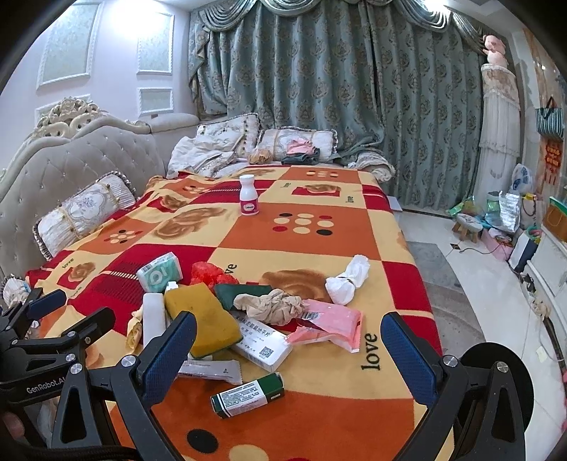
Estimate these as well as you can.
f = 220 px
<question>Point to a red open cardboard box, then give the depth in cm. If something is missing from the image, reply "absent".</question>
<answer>absent</answer>
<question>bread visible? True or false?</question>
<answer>false</answer>
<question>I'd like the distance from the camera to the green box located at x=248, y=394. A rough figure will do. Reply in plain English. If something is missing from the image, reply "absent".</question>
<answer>Relative to the camera, the green box located at x=248, y=394 sits at a depth of 18 centimetres.</answer>
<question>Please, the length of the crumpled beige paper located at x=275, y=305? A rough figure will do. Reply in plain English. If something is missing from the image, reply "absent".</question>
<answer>The overall length of the crumpled beige paper located at x=275, y=305 works out to 7 centimetres.</answer>
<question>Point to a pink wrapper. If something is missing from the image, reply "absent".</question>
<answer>x=333, y=319</answer>
